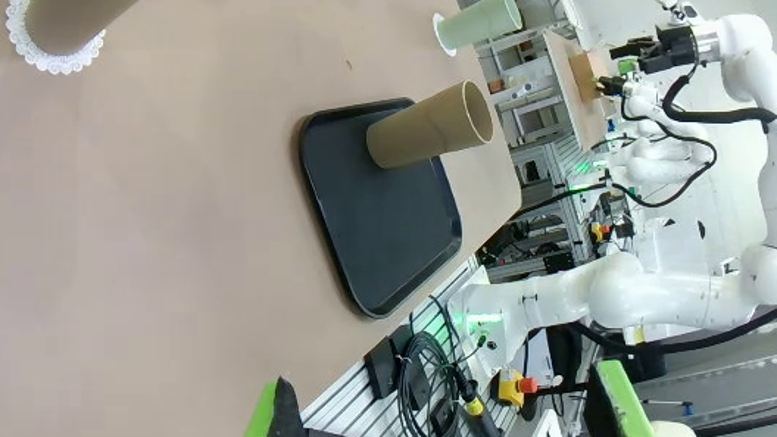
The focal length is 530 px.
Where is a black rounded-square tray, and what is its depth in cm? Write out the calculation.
Location: (392, 228)
Endpoints: (349, 107), (415, 288)
Apparent size = sqrt((415 - 349)^2 + (288 - 107)^2) = 193 px
True size: about 26.5 cm
Distance from the camera = focal length * true size / apparent size = 530 * 26.5 / 193 = 72.8 cm
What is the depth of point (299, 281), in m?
0.56
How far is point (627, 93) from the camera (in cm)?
241.2
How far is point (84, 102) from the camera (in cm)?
37.7
